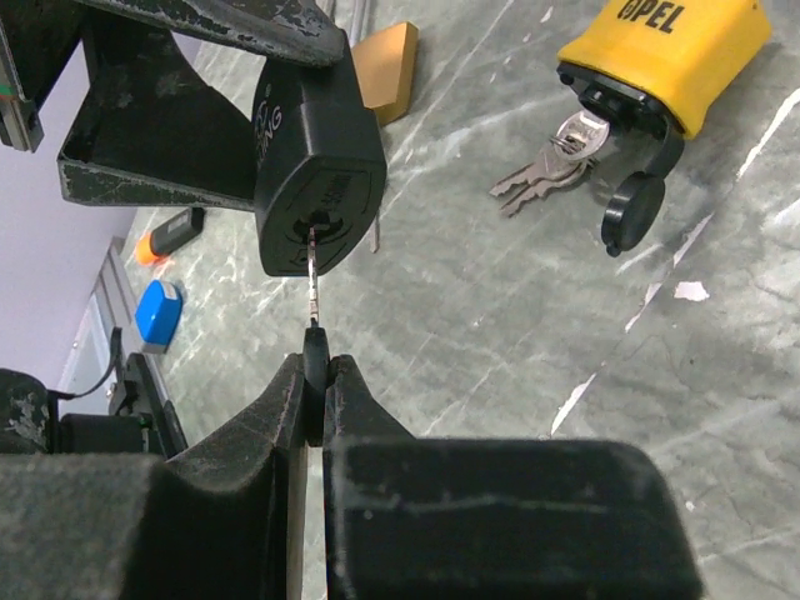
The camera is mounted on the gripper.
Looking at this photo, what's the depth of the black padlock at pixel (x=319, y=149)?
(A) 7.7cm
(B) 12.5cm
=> (B)
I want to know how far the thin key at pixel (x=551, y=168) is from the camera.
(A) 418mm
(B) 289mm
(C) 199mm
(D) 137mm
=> (C)
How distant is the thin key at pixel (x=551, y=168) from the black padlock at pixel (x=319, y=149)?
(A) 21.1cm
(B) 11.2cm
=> (B)
